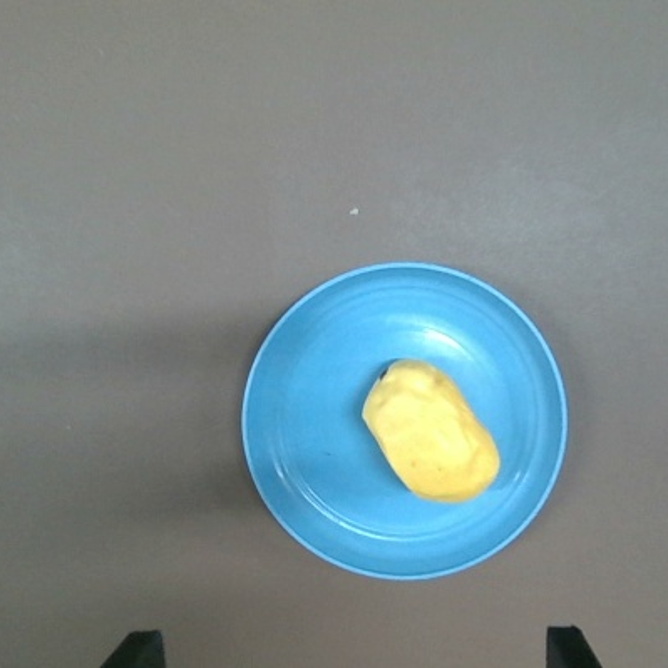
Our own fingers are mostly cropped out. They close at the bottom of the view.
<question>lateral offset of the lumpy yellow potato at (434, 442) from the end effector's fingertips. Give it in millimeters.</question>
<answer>Something like 32 mm right.</answer>
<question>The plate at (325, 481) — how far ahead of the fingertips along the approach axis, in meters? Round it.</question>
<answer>Approx. 0.25 m.</answer>
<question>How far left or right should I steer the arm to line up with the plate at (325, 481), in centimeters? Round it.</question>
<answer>Roughly 3 cm left for the plate at (325, 481).</answer>
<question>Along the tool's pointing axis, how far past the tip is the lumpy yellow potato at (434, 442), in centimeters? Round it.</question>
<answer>Estimated 20 cm.</answer>
